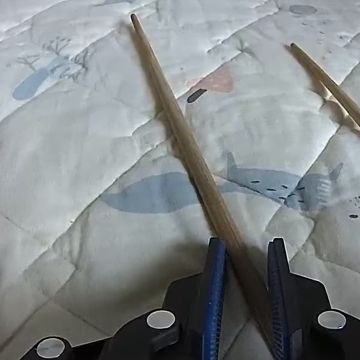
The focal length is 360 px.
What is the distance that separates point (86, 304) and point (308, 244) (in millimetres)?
84

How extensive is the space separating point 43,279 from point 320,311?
94mm

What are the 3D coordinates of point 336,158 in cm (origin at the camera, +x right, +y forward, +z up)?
(7.1, 15.4, 1.0)

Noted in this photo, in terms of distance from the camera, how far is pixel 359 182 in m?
0.145

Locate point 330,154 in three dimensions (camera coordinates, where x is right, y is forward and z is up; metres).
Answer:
(0.069, 0.155, 0.011)

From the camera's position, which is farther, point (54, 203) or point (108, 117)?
point (108, 117)

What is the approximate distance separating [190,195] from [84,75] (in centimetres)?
9.9

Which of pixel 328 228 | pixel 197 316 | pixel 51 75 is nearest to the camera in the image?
pixel 197 316

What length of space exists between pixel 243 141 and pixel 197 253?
2.31 inches

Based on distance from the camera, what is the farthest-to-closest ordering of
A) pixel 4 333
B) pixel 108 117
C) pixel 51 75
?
pixel 51 75 → pixel 108 117 → pixel 4 333

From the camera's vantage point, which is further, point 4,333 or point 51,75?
point 51,75

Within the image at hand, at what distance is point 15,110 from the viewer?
0.174m

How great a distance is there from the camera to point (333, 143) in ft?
0.524

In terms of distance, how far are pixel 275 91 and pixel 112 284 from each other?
0.127 m

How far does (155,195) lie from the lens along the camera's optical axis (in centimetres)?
14.3

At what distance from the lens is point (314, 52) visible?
0.689 feet

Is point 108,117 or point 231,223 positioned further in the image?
point 108,117

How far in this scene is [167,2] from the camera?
0.820 feet

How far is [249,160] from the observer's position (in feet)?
0.504

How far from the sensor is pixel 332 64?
20.3 cm

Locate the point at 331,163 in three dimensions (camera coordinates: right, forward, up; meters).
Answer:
(0.068, 0.152, 0.007)

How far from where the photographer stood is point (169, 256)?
127 mm

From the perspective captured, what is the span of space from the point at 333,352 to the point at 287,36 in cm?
21.0
